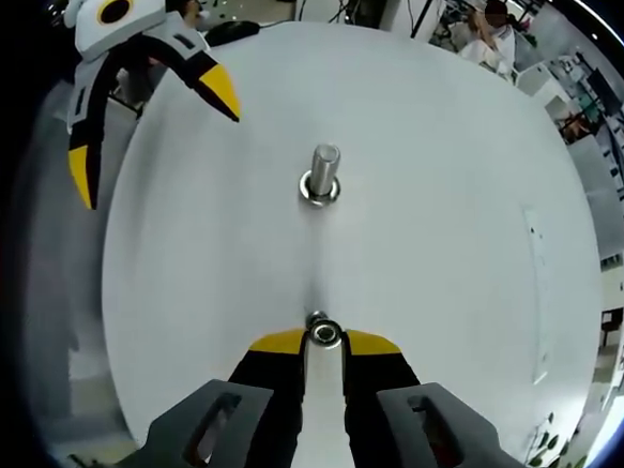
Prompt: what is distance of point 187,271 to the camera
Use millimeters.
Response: 183 millimeters

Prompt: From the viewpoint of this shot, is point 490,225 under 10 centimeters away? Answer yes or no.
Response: No

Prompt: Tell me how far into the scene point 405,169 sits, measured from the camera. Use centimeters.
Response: 22.9 centimeters

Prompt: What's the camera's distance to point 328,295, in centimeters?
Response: 18.8 centimeters

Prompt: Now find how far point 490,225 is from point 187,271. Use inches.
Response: 13.6 inches

